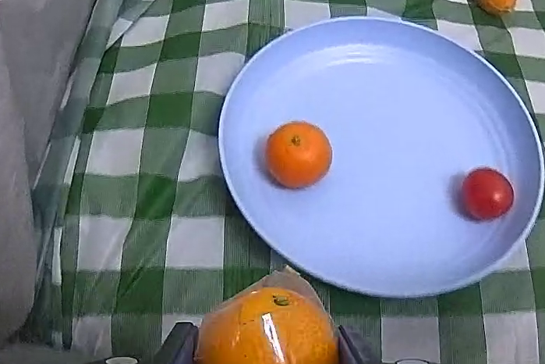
Tell me: is the small mandarin closer to or farther from the camera than the large orange at x=268, y=363?
Answer: farther
Which horizontal direction in the frame leads the red tomato at x=486, y=193 to the blue plate at x=387, y=66?
Answer: left
left or right: which way does the small mandarin go to reach the blue plate at x=387, y=66?
Answer: right
